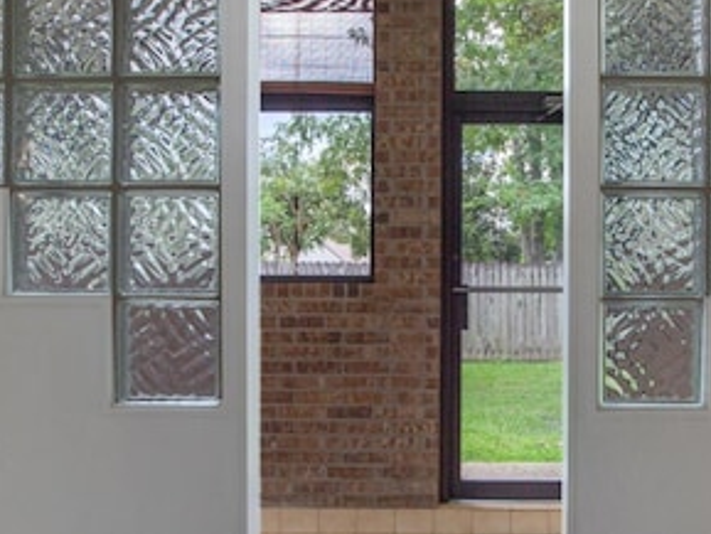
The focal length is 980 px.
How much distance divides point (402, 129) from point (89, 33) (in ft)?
6.93

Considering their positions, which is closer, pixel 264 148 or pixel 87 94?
pixel 87 94

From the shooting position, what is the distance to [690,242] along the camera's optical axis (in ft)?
8.66

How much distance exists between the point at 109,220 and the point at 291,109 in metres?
2.17

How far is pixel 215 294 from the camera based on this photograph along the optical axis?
2690mm

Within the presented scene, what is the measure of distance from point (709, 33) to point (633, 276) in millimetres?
691

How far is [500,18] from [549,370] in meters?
1.70

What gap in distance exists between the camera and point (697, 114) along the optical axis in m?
2.66

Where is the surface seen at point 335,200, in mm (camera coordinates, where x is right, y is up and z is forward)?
(-90, 313, 4745)

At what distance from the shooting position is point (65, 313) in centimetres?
269

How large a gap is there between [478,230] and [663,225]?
2.10 meters

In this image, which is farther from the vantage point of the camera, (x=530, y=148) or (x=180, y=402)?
(x=530, y=148)

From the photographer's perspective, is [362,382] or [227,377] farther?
[362,382]

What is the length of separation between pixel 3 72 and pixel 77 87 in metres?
0.21

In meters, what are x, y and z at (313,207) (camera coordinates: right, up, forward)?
(-0.20, 0.28, 4.76)

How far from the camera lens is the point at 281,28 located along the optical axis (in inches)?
190

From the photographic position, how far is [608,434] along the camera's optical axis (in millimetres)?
2572

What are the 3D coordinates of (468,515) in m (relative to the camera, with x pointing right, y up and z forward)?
(0.54, -1.18, 4.53)

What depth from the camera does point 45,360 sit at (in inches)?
106

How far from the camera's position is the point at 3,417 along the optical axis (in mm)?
2695

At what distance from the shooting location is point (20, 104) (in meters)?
2.79
